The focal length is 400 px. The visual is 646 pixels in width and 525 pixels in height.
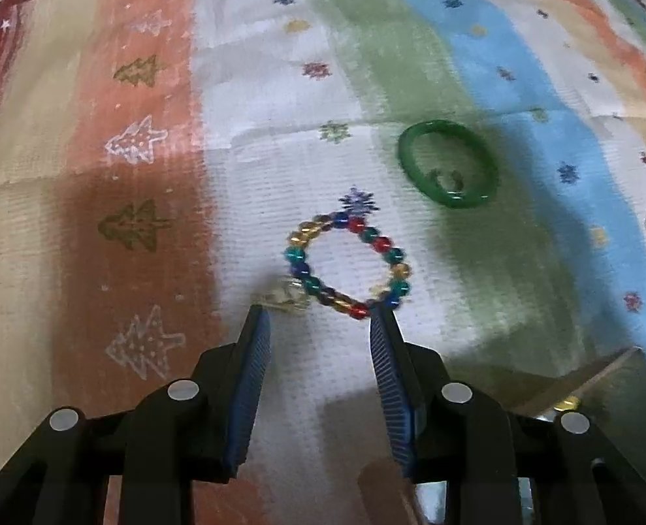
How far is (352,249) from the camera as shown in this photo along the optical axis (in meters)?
0.23

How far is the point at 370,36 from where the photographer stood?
31.0 cm

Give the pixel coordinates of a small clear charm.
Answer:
[286, 294]

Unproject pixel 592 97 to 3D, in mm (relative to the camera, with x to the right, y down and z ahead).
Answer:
(293, -169, 334)

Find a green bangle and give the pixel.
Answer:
(447, 162)

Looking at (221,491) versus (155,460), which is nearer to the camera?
(155,460)

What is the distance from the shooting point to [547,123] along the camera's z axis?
302 millimetres

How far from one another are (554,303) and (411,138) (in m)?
0.15

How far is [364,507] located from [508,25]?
0.47 m

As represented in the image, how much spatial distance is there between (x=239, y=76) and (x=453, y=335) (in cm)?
22.9

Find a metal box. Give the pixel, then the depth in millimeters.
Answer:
[639, 415], 153 millimeters

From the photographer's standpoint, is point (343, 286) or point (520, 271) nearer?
point (343, 286)

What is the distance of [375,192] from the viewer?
24.6 centimetres

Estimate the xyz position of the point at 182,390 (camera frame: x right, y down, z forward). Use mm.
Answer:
(-30, 28, 79)

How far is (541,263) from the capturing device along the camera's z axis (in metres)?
0.24

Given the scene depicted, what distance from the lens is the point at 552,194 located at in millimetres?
272

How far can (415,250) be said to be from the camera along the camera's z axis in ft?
0.77

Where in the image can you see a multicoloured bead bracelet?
(346, 263)

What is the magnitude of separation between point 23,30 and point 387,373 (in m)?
0.43

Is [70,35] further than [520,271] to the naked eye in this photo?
Yes

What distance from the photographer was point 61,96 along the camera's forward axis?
0.787ft
